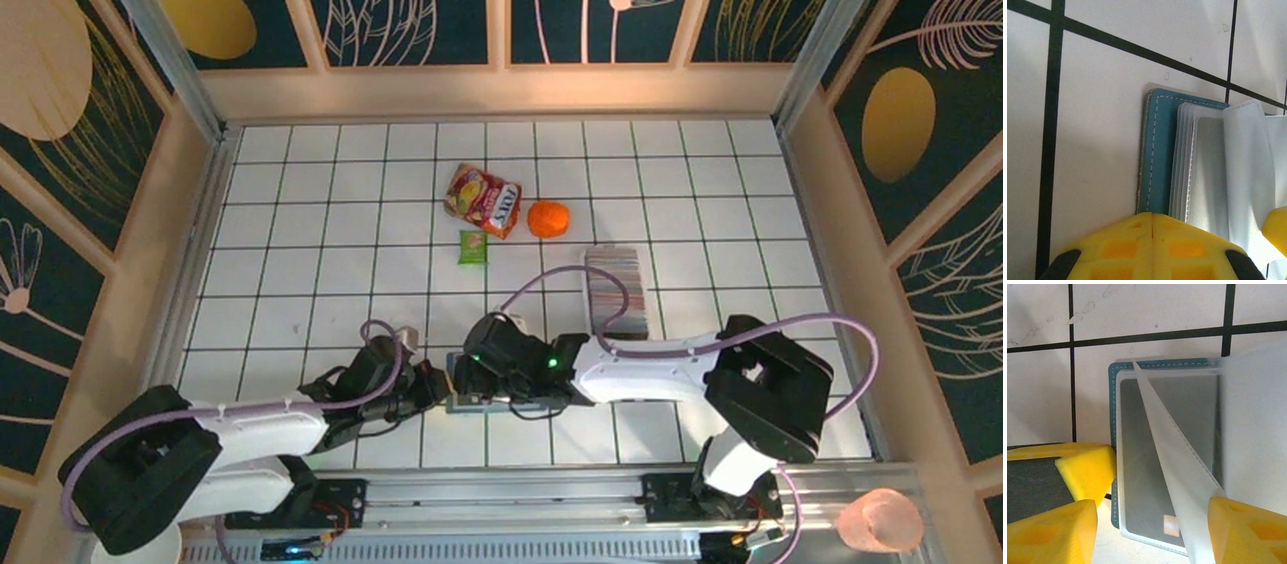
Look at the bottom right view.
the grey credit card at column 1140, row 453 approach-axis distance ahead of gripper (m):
0.035
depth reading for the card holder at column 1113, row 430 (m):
0.142
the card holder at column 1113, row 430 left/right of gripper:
left
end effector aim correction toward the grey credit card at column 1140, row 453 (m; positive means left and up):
(0.005, 0.005)
